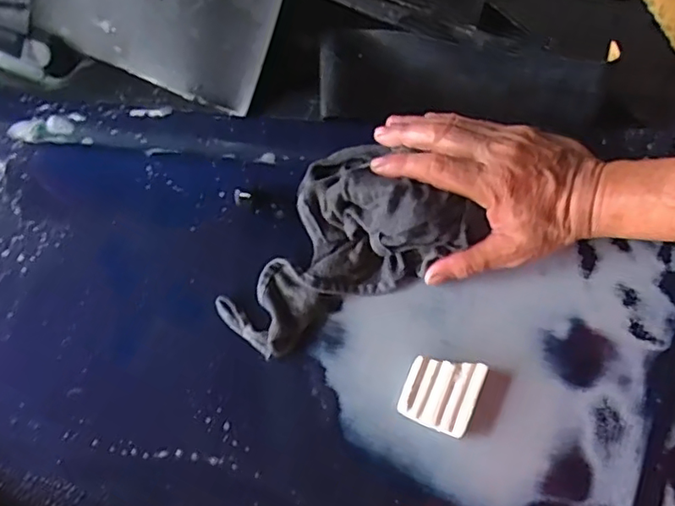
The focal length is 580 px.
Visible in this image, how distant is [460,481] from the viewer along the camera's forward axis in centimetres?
41.4

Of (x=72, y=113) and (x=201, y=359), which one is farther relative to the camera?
(x=72, y=113)

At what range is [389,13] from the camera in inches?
19.28

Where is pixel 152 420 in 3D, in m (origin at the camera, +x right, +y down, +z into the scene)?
(-0.139, 0.126, 0.432)

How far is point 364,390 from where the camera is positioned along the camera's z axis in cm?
43.1

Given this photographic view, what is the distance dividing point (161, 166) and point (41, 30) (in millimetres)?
213

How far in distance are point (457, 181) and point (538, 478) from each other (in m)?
0.221

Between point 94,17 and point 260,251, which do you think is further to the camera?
point 94,17

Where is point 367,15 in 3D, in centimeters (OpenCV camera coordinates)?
(2.6, -20.4, 49.5)

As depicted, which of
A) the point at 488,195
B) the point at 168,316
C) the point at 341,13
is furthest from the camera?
the point at 341,13

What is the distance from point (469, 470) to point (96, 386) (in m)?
0.287

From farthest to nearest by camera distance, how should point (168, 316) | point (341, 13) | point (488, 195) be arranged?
point (341, 13)
point (168, 316)
point (488, 195)

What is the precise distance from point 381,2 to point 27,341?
402 mm

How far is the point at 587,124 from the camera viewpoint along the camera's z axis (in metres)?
0.481

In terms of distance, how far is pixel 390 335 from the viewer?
43.9 centimetres

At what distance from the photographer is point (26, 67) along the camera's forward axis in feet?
1.866

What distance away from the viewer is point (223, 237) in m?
0.466

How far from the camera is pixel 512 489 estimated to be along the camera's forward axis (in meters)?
0.412

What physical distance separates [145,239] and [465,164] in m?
0.260

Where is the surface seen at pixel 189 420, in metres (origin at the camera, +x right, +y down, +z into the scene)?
(-0.111, 0.126, 0.431)

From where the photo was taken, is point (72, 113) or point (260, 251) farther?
point (72, 113)

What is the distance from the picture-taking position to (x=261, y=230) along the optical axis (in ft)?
1.524

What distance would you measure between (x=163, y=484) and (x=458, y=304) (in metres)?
0.256
